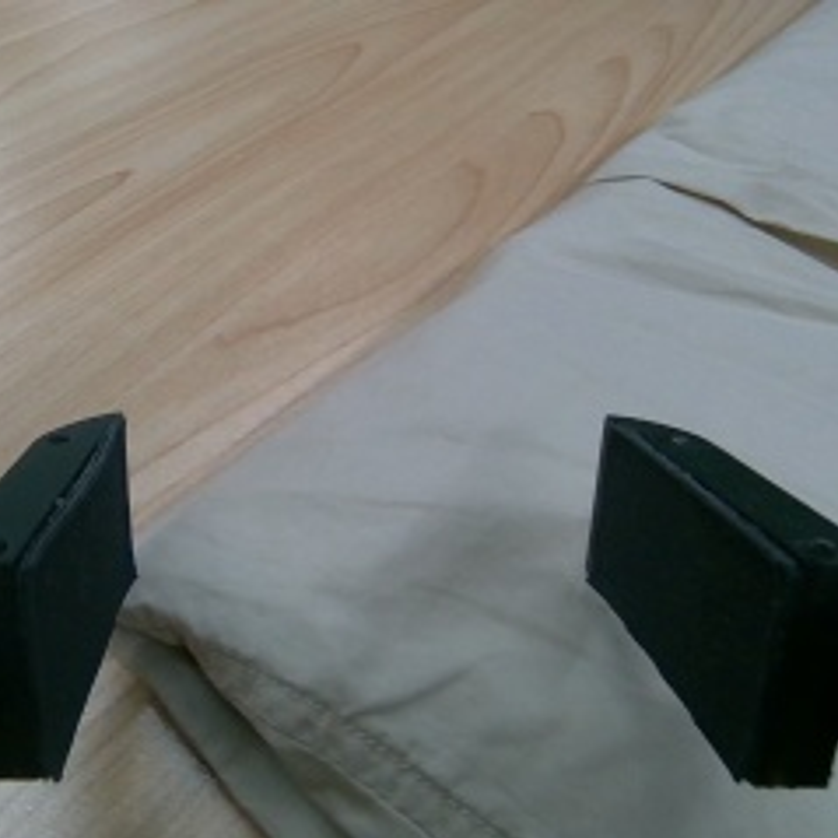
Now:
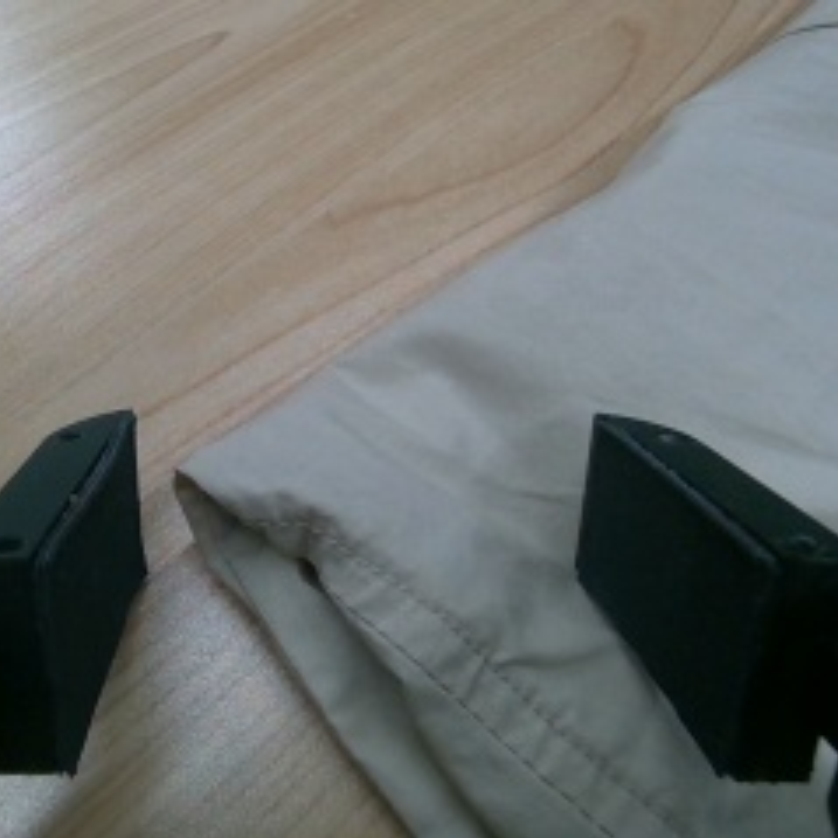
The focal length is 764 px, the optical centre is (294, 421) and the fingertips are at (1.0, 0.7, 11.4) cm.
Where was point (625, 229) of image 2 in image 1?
[476, 330]
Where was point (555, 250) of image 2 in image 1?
[419, 352]
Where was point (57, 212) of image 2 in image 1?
out of view
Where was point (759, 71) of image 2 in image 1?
[568, 212]
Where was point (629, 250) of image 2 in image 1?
[481, 345]
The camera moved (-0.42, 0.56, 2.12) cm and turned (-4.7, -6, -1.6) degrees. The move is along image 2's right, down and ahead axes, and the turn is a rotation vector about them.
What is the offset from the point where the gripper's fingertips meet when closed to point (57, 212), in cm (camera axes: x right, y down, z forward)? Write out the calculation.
Match in image 1: out of view, so can't triangulate
Estimated depth ≈ 13.9 cm
Right of the camera = (x − centre x) × depth ÷ focal length = (57 − 294) × 13.9 ÷ 764 = -4.3 cm
Down from the camera = (y − centre y) × depth ÷ focal length = (212 − 421) × 13.9 ÷ 764 = -3.8 cm
From the fingertips = (right, down, depth) − fingertips = (-4.3, -3.8, 13.9) − (1.0, 0.7, 11.4) = (-5.3, -4.5, 2.5) cm
Would the fingertips close on that exact spot? no
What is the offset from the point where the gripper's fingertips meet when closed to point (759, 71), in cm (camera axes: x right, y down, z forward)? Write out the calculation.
Match in image 1: (568, 212)
Lens distortion: small
Without the rotation = (568, 212) rotated by (4.7, 6, 1.6) degrees = (678, 141)
Shift in x = 678 − 759 = -81 px
Pixels from centre = 678 − 294 = 384 px
Depth = (focal length × move right − pixels from centre × move ahead) ÷ shift = (764 × (-0.42) − 384 × 2.12) ÷ (-81) = (-320.88 − 814.08) ÷ (-81) = -1134.96 ÷ (-81) = 14.0 cm
Right of the camera = (x − centre x) × depth ÷ focal length = (759 − 294) × 14.0 ÷ 764 = 8.5 cm
Down from the camera = (y − centre y) × depth ÷ focal length = (71 − 421) × 14.0 ÷ 764 = -6.4 cm
From the fingertips = (right, down, depth) − fingertips = (8.5, -6.4, 14.0) − (1.0, 0.7, 11.4) = (7.5, -7.1, 2.6) cm
Would the fingertips close on that exact spot? no
